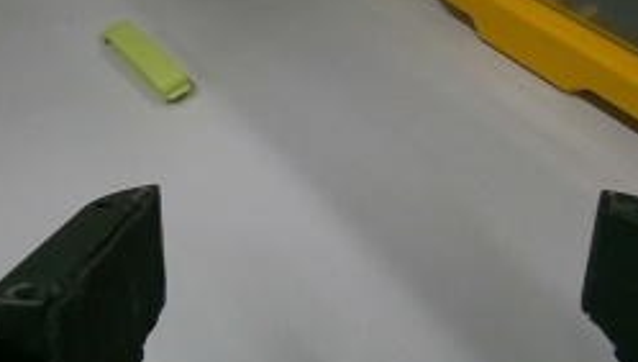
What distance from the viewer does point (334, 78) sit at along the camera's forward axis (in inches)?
9.85

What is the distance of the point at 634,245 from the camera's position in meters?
0.085

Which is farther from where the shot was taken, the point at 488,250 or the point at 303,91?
the point at 303,91

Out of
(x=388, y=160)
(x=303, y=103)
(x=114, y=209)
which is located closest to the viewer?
(x=114, y=209)

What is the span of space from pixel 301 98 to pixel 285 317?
3.97 inches

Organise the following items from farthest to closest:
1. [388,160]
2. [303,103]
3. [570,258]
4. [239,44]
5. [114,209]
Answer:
[239,44]
[303,103]
[388,160]
[570,258]
[114,209]

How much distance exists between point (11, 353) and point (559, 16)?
239mm

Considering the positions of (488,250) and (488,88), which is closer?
(488,250)

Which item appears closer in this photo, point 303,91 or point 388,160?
point 388,160

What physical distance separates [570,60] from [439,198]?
8.6cm

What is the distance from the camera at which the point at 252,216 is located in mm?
205

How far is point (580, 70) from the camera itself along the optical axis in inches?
9.03

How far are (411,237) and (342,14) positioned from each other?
0.437 ft

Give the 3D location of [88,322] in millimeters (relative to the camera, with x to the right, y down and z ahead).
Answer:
(-30, 18, 71)

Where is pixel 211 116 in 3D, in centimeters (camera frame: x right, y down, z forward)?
(-4.6, -2.7, 23.8)

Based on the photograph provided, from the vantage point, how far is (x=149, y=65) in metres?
0.243

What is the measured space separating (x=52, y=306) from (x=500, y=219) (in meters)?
0.167

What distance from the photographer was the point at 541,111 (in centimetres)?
23.3

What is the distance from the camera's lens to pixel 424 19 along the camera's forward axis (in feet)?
0.900

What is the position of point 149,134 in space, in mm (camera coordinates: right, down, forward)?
(-71, -19, 233)

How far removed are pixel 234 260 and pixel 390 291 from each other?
5.4 centimetres

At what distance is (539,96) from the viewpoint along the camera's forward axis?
23.9 cm

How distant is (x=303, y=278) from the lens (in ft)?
0.619
